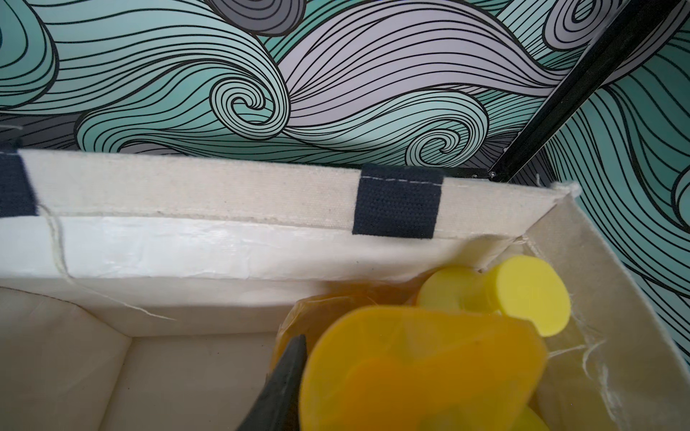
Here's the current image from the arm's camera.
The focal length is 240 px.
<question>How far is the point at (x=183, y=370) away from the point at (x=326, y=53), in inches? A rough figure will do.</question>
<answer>15 in</answer>
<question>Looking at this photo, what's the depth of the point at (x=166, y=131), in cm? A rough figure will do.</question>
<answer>40 cm</answer>
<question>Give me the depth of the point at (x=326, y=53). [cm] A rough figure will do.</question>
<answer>32 cm</answer>
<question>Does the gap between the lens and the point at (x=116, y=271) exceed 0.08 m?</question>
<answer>yes</answer>
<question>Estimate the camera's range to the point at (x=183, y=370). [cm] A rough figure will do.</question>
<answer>25 cm</answer>
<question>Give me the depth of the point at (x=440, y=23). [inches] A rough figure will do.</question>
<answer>12 in</answer>
